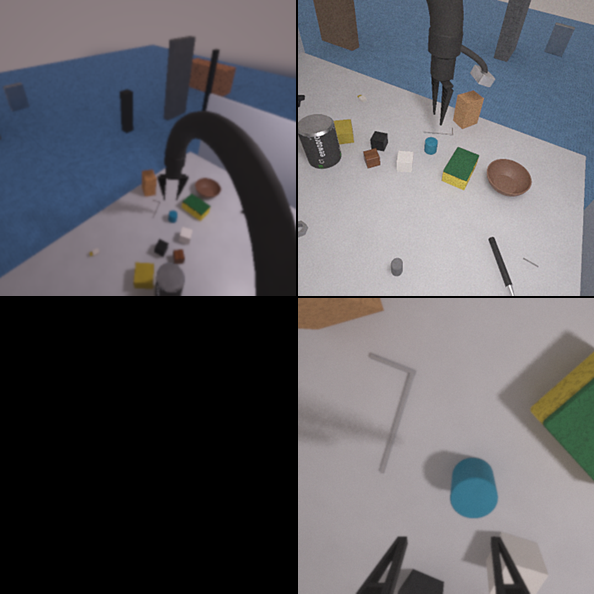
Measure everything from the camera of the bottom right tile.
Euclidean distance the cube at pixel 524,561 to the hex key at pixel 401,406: 0.16 m
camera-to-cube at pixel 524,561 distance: 0.21 m
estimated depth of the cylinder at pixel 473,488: 0.18 m
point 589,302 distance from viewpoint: 0.17 m
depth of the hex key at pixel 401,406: 0.20 m
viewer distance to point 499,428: 0.20 m
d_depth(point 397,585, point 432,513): 0.04 m
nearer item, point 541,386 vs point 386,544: point 541,386
